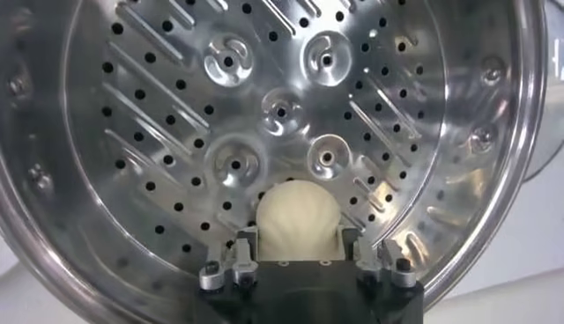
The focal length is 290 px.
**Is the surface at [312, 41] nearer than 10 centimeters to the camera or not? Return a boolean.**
False

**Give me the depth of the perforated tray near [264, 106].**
21.5 centimeters.

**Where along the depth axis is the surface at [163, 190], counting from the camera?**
About 20.9 centimeters.

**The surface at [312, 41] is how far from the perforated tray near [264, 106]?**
It's about 5.8 centimeters.

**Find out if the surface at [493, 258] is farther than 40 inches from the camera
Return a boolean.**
False

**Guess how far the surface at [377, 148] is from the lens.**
The surface at [377, 148] sits about 24.3 centimeters away.

